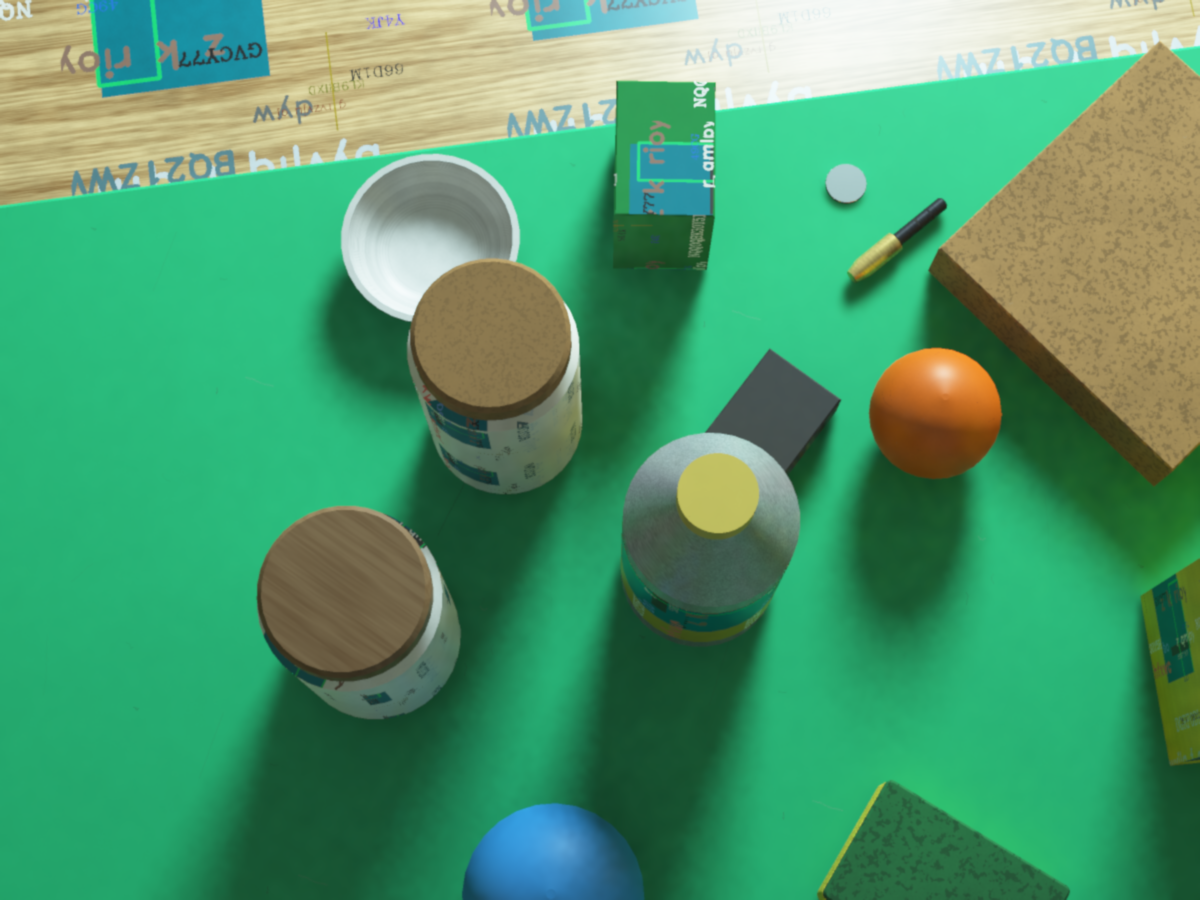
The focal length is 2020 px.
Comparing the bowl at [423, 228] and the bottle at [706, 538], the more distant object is the bowl.
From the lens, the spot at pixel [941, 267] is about 91 centimetres away.
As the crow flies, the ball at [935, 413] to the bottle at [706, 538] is 15 centimetres.
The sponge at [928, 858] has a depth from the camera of 84 centimetres.
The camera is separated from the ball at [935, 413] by 85 centimetres.
